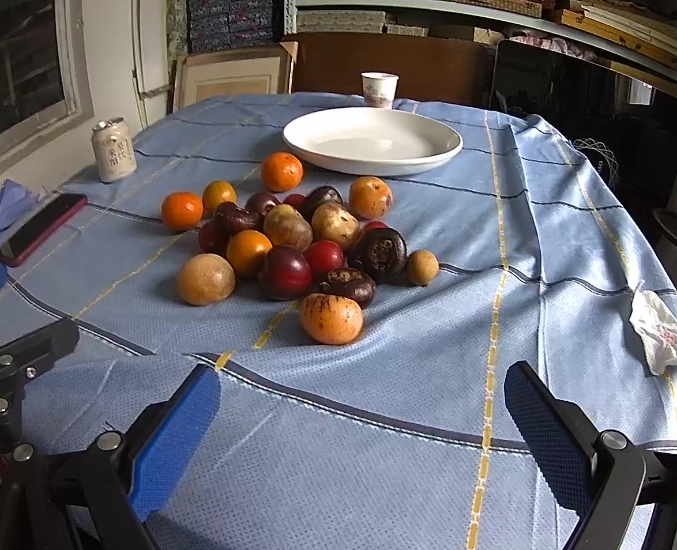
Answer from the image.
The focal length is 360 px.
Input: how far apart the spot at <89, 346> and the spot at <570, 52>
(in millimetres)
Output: Around 1804 mm.
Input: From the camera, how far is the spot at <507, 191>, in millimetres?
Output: Around 415 mm.
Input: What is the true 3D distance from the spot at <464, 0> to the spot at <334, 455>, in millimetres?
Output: Around 1591 mm.
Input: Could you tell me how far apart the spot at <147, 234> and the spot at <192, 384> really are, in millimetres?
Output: Around 310 mm.
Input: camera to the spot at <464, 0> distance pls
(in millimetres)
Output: Around 1064 mm.
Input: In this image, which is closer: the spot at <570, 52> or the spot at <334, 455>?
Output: The spot at <334, 455>.
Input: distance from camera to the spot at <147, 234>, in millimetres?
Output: Around 346 mm.
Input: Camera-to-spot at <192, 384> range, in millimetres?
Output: Around 95 mm.
